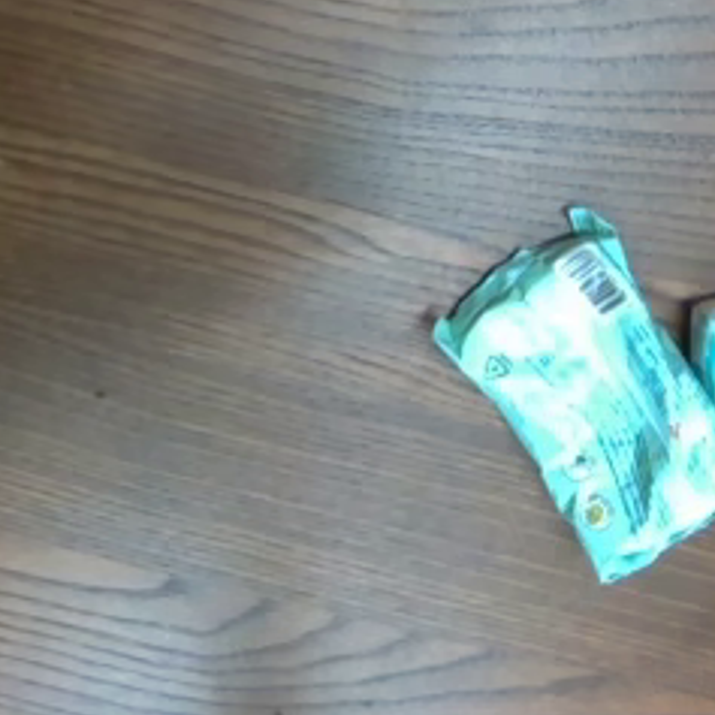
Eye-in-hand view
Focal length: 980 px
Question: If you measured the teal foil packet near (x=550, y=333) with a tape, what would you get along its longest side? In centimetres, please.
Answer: 11.6 centimeters

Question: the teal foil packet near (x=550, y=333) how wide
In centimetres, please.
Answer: 6.5 centimeters

